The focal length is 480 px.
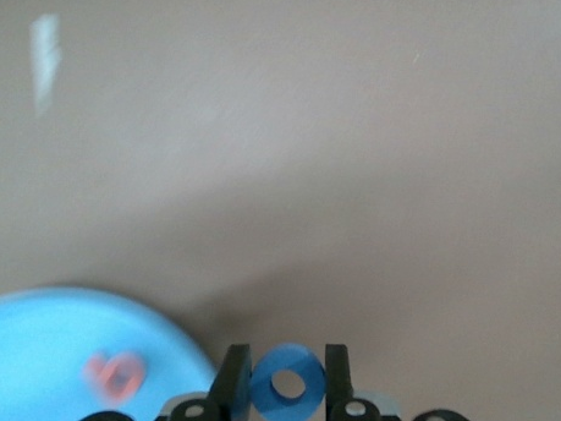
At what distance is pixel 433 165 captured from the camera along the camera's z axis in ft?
1.030

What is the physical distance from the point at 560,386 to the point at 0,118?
416 millimetres

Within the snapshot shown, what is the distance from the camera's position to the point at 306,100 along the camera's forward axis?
0.989ft

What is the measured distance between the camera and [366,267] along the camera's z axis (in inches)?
12.40

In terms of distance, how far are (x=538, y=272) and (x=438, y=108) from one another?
0.140 m

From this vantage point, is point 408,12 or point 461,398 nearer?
point 408,12

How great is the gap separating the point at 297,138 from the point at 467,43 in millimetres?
134

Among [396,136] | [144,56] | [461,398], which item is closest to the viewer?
[144,56]

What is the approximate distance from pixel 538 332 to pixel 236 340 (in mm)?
216

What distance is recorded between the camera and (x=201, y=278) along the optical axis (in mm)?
304

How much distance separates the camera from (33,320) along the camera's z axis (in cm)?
28.5

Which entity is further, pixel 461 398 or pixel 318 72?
pixel 461 398

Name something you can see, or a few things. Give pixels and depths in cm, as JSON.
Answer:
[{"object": "blue plate", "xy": [6, 384], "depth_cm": 29.1}]

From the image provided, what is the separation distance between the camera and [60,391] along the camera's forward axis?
0.295 meters

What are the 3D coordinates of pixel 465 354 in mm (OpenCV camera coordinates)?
(130, 101, 328)

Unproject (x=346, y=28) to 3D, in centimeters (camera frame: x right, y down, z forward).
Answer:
(4.3, -11.8, 30.0)

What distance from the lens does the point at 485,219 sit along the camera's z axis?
32.1cm

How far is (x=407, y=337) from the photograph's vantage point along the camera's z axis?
1.056 feet
